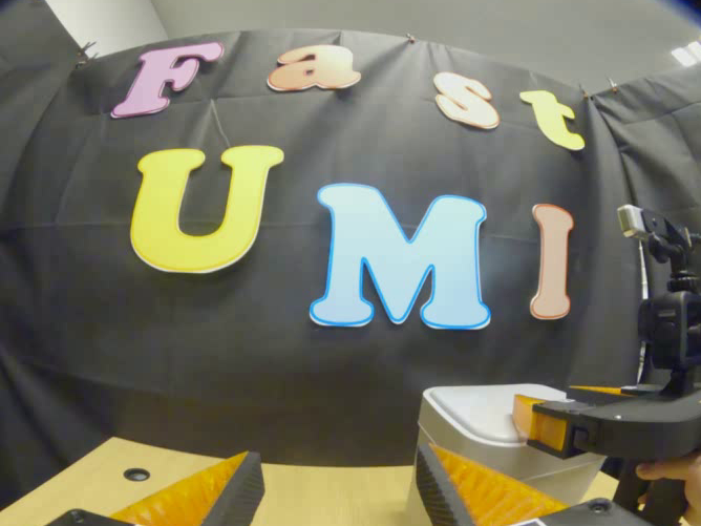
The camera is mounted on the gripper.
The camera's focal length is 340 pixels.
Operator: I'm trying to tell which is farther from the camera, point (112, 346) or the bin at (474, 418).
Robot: Farther: point (112, 346)
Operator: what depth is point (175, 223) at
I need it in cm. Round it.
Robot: Around 64 centimetres.
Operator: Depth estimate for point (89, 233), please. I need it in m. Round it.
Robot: 0.60 metres from the camera.
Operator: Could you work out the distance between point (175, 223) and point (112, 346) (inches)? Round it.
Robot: I get 13 inches.
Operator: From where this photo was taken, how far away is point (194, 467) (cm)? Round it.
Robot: 50 centimetres or so.
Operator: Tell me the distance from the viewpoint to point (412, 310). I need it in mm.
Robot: About 692 millimetres.
